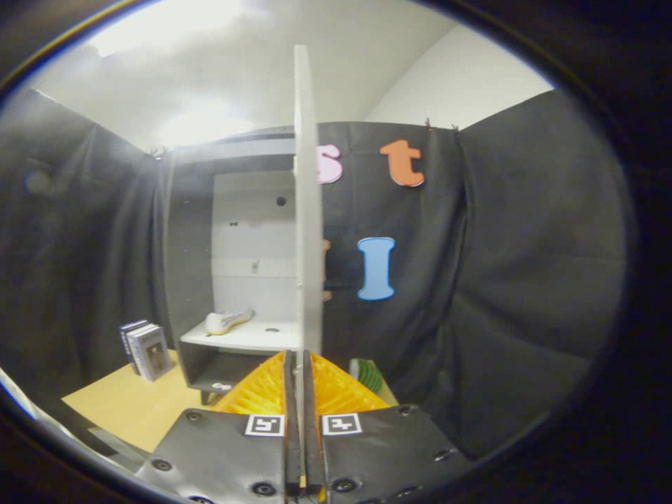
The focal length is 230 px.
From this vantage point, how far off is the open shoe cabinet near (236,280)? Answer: Depth: 76.9 centimetres.
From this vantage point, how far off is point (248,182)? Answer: Depth: 77.2 centimetres.
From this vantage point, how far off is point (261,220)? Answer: Depth: 78.2 centimetres.
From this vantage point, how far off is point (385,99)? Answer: Depth: 156.6 centimetres.
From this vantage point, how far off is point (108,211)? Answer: Depth: 64.4 centimetres.
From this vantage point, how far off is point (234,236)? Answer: Depth: 76.7 centimetres.
